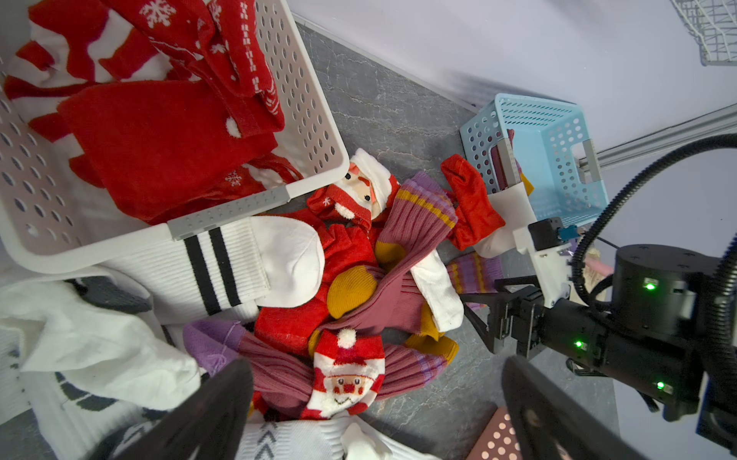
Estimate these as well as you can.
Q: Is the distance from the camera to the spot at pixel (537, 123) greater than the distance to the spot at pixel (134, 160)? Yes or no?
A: Yes
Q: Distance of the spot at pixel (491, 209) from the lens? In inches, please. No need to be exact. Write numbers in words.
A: Fourteen inches
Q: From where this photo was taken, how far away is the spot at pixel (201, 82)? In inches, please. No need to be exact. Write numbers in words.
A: Eight inches
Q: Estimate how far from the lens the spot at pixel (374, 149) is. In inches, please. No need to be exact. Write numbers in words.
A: Fourteen inches
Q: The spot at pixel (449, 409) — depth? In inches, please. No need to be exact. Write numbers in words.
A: Fourteen inches
